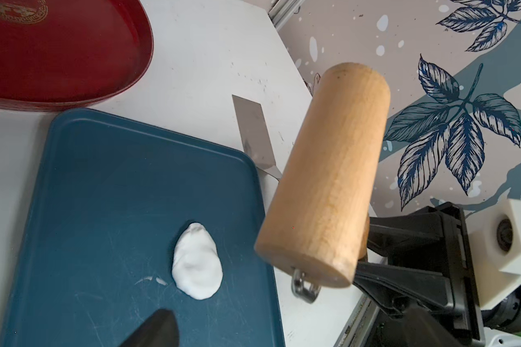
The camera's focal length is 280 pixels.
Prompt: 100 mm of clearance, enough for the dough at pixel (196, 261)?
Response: yes

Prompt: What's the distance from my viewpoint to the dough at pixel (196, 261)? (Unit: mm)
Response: approximately 317 mm

